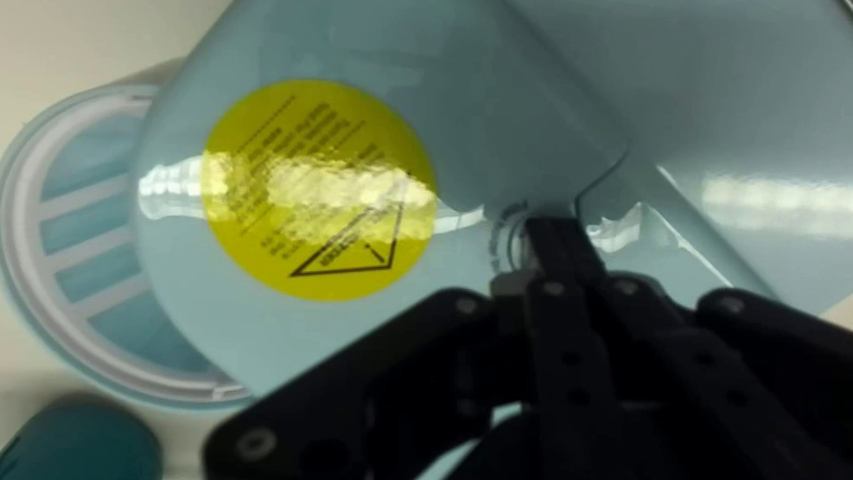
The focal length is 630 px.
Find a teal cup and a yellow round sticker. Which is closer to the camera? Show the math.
Teal cup: at (81, 447), depth ≈ 43.9 cm
Yellow round sticker: at (320, 188), depth ≈ 17.2 cm
Compare the depths: 17.2 < 43.9
Closer: yellow round sticker
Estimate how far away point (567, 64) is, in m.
0.162
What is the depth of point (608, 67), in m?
0.162
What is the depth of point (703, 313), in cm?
12.0
